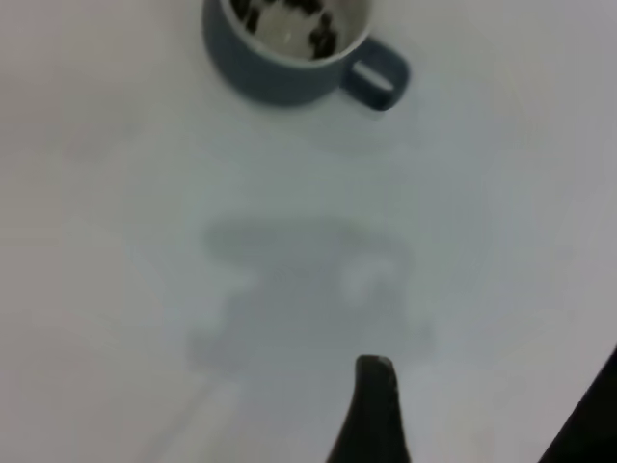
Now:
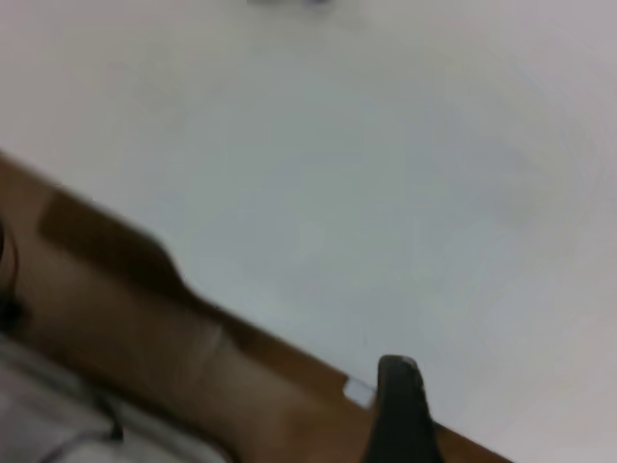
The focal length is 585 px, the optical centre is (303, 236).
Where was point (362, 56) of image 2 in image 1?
[163, 42]
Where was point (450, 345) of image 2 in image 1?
out of view
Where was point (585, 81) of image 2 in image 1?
[465, 147]
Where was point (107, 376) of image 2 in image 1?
out of view
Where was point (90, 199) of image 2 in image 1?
out of view
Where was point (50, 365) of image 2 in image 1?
out of view
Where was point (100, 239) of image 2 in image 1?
out of view
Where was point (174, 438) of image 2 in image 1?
out of view
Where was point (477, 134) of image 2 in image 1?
[305, 194]
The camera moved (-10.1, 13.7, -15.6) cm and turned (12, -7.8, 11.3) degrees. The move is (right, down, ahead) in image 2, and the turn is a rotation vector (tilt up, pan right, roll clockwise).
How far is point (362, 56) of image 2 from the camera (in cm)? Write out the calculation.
Match in image 1: (163, 42)
Lens distortion: small
Without the rotation = (163, 42) rotated by (-12, 7.8, -11.3) degrees = (228, 195)
Shift in y = 195 - 56 = 139 px
Pixels from centre = 195 - 236 = -41 px
Depth = (focal length * move down - pixels from centre * move ahead) / shift = (585 * 13.7 - (-41) * (-15.6)) / 139 = (8014.5 - 639.6) / 139 = 7374.9 / 139 = 53.1 cm
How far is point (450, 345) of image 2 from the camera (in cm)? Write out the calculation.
Match in image 1: out of view, so can't triangulate
Depth: about 49.0 cm
